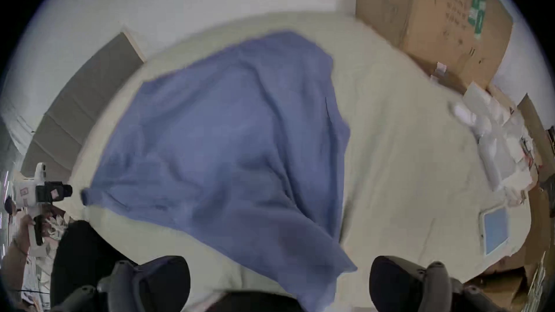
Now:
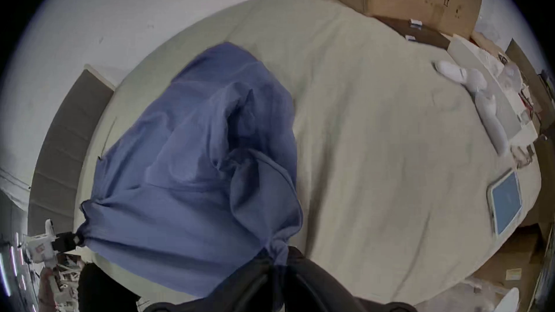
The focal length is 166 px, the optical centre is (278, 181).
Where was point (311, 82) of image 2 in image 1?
[349, 101]
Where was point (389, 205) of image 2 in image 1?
[401, 205]
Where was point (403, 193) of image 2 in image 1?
[412, 198]
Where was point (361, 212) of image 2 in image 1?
[380, 205]
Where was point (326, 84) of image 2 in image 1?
[360, 105]
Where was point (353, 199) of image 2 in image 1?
[375, 195]
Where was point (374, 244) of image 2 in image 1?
[389, 233]
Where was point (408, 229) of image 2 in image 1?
[415, 227]
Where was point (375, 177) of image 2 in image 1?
[393, 181]
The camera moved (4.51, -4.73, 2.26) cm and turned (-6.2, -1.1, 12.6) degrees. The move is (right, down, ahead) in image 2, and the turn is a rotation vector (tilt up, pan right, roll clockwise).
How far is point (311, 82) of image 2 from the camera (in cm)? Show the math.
Match in image 1: (349, 101)
Lens distortion: too large to triangulate
Estimated depth ≈ 20.7 cm
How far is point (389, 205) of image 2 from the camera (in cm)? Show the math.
Match in image 1: (401, 205)
Lens distortion: too large to triangulate
Estimated depth ≈ 14.2 cm
